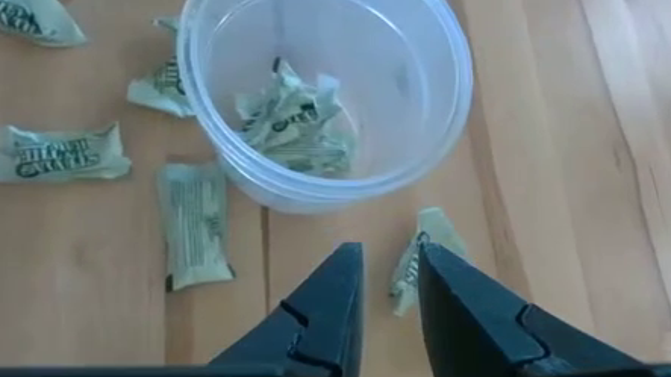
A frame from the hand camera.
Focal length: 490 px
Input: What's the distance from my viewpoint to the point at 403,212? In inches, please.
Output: Roughly 10.0 inches.
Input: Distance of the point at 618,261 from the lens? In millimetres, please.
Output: Roughly 277 millimetres.
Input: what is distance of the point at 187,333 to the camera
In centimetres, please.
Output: Roughly 21.5 centimetres.
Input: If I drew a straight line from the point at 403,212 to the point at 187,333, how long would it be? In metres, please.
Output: Roughly 0.118 metres.
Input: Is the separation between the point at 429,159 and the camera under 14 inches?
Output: Yes.
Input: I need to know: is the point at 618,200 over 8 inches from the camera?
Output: Yes.
